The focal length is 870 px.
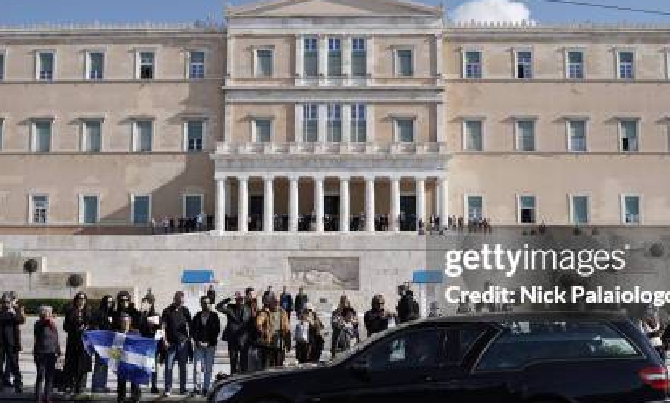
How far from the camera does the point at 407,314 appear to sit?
17.5 metres

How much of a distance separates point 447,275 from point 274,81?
61.9ft

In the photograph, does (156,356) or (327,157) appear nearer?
(156,356)

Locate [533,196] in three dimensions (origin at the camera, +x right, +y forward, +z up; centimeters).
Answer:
(1176, 5143, 29)

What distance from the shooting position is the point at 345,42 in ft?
168

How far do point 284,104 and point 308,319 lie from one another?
35.5 m

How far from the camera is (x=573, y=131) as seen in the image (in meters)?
52.0

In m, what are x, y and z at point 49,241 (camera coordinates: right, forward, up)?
(-14.02, 42.67, -1.98)

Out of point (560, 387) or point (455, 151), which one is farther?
point (455, 151)

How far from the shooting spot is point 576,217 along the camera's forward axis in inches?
2014

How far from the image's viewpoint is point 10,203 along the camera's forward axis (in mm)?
51626

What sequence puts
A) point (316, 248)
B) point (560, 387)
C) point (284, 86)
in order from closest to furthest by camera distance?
point (560, 387)
point (316, 248)
point (284, 86)

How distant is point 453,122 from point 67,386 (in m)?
39.6

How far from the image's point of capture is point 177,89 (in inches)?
2057

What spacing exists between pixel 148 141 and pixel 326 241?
1557 centimetres

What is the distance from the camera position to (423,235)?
4288 cm

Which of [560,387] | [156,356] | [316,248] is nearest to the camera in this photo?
[560,387]

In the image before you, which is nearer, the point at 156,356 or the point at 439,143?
the point at 156,356

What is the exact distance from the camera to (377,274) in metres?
42.1

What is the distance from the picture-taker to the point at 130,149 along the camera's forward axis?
51.9 meters

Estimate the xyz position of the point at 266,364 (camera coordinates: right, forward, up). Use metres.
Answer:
(-1.20, 15.27, -2.86)

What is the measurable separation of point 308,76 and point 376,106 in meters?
4.39

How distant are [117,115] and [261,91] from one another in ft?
29.4
